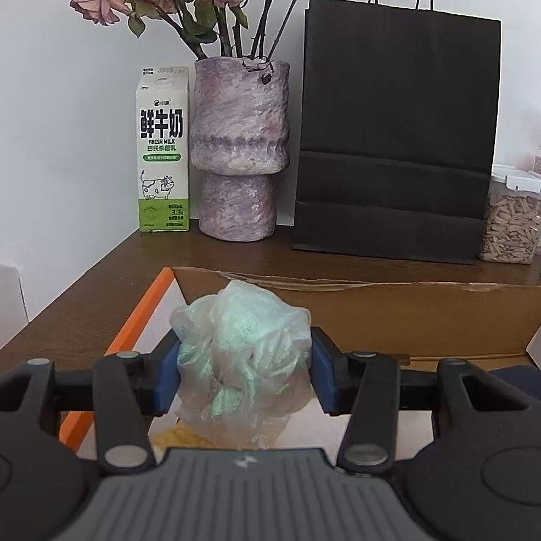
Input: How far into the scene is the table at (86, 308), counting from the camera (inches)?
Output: About 15.2 in.
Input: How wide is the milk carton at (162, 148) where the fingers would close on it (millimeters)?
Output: About 73 mm.
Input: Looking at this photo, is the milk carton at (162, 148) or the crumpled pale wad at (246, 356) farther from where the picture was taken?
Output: The milk carton.
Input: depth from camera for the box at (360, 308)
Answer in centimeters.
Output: About 30.2 cm.
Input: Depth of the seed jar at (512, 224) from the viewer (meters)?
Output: About 0.492 m.
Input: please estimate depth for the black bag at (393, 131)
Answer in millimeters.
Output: About 486 mm.
